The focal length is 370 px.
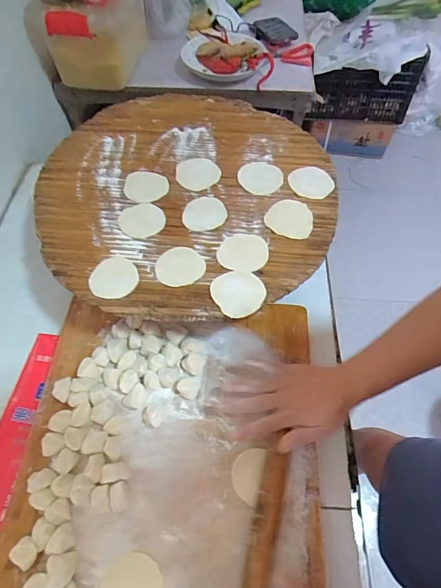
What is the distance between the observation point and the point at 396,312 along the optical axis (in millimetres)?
1428

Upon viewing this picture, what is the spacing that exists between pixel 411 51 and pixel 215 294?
1.515 meters

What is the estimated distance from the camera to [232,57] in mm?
877

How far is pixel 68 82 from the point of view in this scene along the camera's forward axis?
0.874 m

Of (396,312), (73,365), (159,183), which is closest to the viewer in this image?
(73,365)

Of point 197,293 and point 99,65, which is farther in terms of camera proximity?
point 99,65

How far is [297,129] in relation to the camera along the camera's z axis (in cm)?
64.4

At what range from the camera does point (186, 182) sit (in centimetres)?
57.6

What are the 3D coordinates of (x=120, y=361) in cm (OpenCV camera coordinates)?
(-13.8, 9.3, 50.8)

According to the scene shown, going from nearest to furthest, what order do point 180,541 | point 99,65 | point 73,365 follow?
point 180,541, point 73,365, point 99,65

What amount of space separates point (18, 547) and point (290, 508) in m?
0.306

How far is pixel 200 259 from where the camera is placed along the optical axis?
0.503 meters

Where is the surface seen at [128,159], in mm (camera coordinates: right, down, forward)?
(-154, -224, 617)

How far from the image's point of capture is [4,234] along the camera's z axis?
2.225 ft

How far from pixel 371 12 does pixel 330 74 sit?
34.9cm

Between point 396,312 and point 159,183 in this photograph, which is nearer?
point 159,183

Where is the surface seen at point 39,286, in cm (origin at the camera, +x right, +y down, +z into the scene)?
(-30.5, -1.2, 62.1)

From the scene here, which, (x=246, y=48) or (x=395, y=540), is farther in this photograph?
(x=246, y=48)

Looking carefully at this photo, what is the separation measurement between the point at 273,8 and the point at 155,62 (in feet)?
1.823

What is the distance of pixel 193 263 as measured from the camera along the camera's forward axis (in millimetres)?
497

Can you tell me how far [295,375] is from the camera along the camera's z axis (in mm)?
477

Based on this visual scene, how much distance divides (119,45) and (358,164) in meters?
1.384

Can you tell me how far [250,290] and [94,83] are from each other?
72.3 cm
